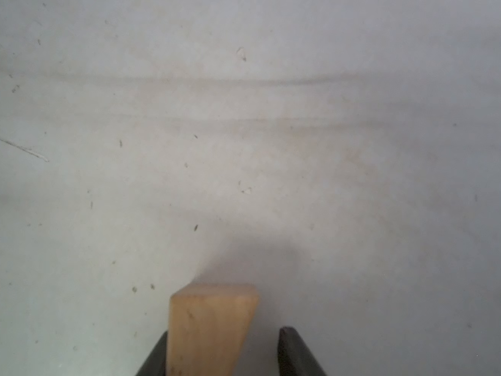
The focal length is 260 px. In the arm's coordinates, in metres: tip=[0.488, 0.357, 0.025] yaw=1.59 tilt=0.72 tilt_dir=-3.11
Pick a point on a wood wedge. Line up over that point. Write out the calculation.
Wood wedge: pixel (207, 361)
Spot straight below the gripper: (229, 345)
Error right in the image ≈ -0.006 m
Error up in the image ≈ 0.002 m
Image right, in the arm's axes = (cos(yaw), sin(yaw)) = (cos(1.59), sin(1.59)) = (-0.019, 1.000)
Image up, in the arm's axes = (-sin(yaw), cos(yaw)) = (-1.000, -0.019)
Move = error right × image right + error up × image up = -0.006 × (-0.019, 1.000) + 0.002 × (-1.000, -0.019) = (-0.002, -0.006) m
Target = tip + move = (0.488, 0.357) + (-0.002, -0.006) = (0.486, 0.351) m
Length of the move = √((-0.002)² + (-0.006)²) = 0.006 m
Lined up already (within 0.02 m)? 0.006 < 0.02, so yes
